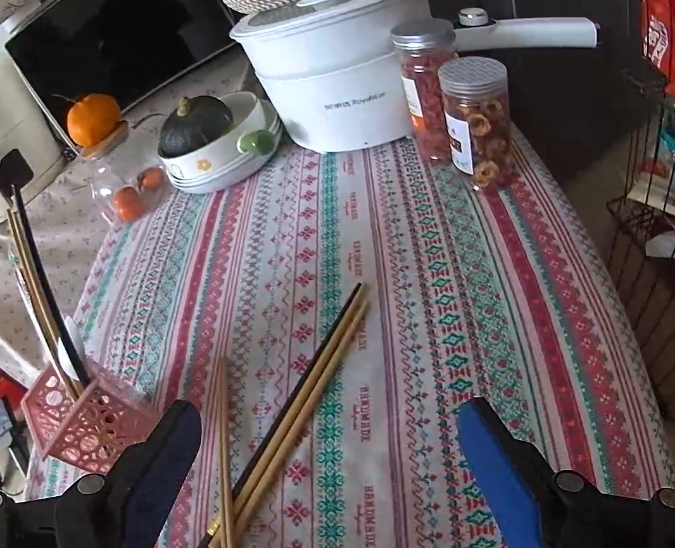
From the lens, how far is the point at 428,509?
19.8 cm

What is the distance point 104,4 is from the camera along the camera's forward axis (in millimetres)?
409

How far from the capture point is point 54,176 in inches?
22.79

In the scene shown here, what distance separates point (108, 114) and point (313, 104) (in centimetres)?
29.2

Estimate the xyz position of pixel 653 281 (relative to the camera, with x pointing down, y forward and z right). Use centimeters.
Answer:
(0.1, 34.8, 37.2)

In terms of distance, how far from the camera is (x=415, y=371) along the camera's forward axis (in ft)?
0.86

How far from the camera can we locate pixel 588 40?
13.08 inches

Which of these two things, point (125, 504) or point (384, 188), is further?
point (384, 188)

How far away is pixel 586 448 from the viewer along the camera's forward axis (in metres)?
0.18

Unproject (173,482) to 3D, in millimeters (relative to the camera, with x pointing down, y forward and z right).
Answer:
(54, 85, -43)

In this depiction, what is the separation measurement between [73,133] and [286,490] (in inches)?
20.13

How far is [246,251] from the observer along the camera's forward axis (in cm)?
39.5

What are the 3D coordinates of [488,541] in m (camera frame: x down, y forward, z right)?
(0.151, 0.172, 0.088)

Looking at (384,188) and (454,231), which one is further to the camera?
(384,188)

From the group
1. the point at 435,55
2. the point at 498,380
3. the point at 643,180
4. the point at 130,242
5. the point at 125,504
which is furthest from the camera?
the point at 130,242

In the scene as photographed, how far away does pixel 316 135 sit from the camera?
1.401ft

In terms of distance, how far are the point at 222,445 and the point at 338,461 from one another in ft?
0.29

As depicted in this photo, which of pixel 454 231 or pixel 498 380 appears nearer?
pixel 498 380

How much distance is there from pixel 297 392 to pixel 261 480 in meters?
0.07

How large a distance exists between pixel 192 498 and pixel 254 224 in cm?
28.3

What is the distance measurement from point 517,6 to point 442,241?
0.38m

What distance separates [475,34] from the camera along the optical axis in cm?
36.6

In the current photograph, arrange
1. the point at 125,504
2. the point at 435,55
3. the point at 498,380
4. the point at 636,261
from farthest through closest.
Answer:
the point at 636,261 > the point at 435,55 > the point at 498,380 > the point at 125,504
